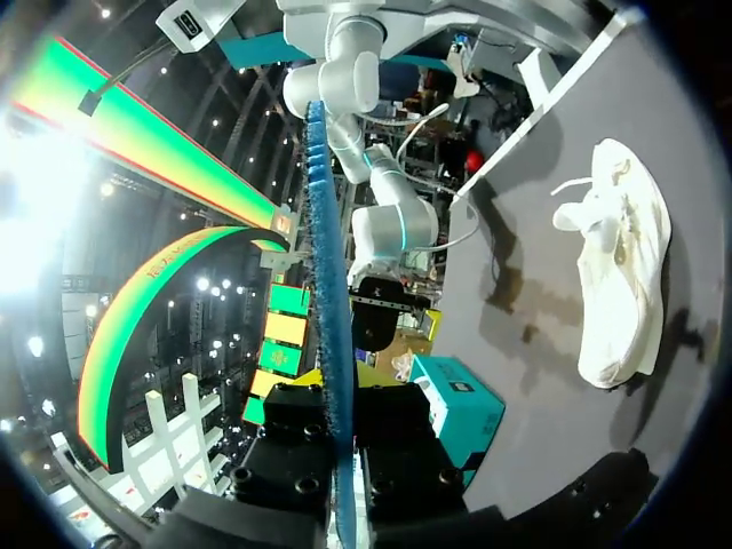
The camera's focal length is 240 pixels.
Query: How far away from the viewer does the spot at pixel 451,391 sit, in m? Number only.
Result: 0.456
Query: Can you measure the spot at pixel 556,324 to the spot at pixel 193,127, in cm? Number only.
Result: 595.1
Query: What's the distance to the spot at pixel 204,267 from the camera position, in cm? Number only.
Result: 492.6
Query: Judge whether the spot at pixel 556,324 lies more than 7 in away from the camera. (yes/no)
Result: Yes
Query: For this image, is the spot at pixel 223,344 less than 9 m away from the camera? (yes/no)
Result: Yes
